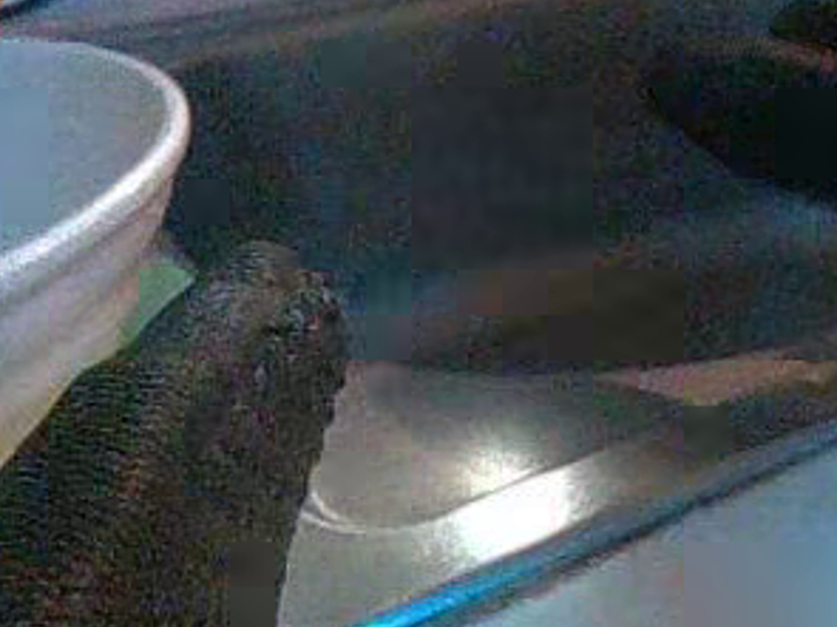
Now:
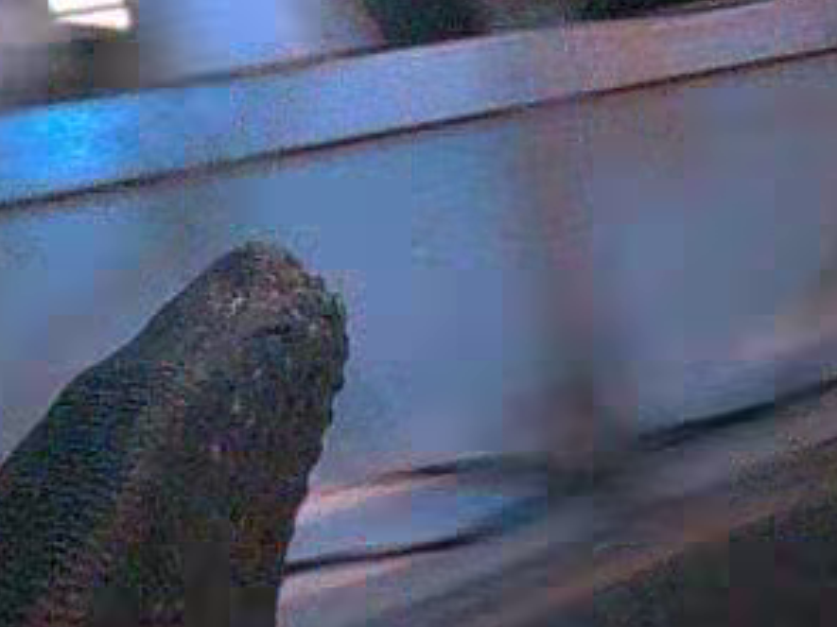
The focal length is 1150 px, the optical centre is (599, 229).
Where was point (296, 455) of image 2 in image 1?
on the gripper
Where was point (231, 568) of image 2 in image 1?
on the gripper
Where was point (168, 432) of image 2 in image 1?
on the gripper
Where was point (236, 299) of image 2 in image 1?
on the gripper
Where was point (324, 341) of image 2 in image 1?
on the gripper
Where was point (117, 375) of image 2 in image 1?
on the gripper
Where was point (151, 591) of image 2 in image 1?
on the gripper
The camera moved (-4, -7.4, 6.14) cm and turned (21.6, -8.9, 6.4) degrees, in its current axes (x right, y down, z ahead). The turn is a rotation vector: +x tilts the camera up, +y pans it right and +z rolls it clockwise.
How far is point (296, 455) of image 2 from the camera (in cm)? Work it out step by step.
Same point in image 1: it moves with the camera, so can't triangulate
Estimated depth ~ 9.2 cm
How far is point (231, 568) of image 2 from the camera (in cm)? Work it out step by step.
Same point in image 1: it moves with the camera, so can't triangulate
Estimated depth ~ 7.8 cm
